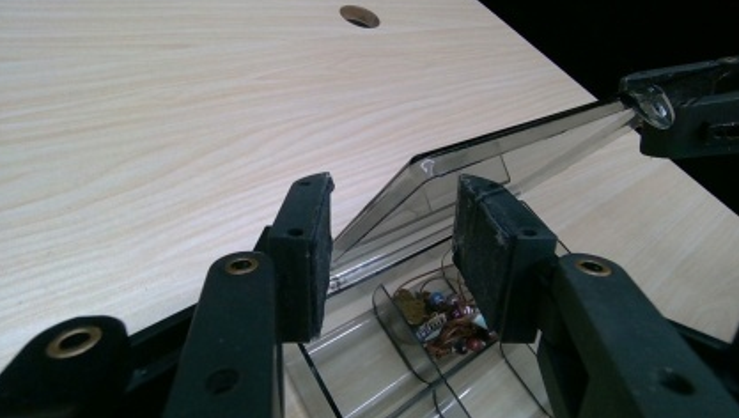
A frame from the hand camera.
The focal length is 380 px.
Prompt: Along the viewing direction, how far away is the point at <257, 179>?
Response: It's about 0.266 meters away.

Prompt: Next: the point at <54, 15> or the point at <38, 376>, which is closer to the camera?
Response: The point at <38, 376>, it seems.

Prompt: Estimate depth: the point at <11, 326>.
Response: 0.175 meters or so.

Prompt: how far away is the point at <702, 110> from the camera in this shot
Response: Close to 0.150 meters.

